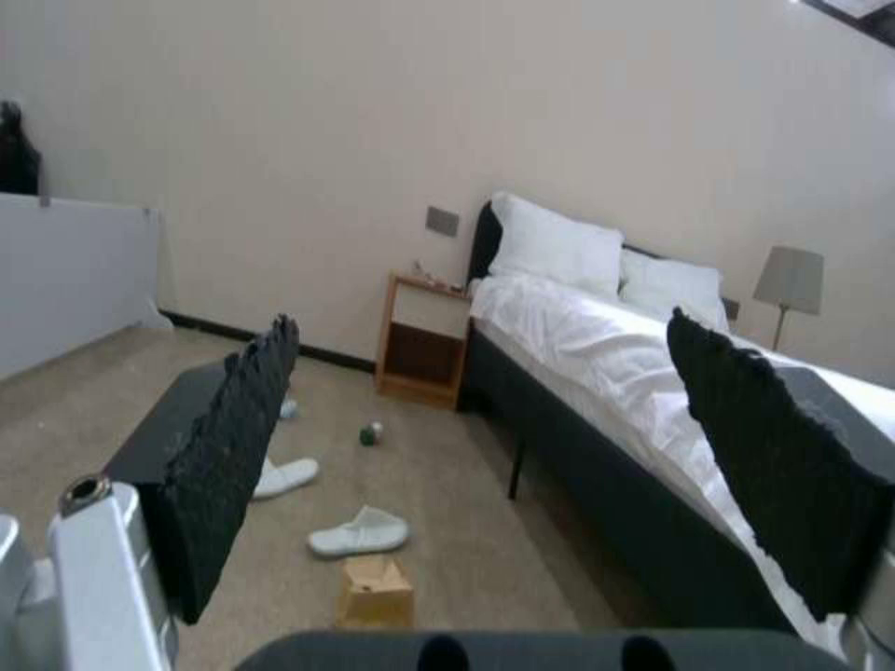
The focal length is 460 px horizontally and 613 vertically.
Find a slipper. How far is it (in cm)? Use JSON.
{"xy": [374, 532], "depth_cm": 112.5}
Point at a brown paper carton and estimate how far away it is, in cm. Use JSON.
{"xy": [378, 590], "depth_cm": 85.8}
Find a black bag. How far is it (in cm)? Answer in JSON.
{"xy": [23, 155], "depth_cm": 201.4}
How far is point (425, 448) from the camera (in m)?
1.75
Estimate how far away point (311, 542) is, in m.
1.04
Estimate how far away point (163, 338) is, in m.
2.05
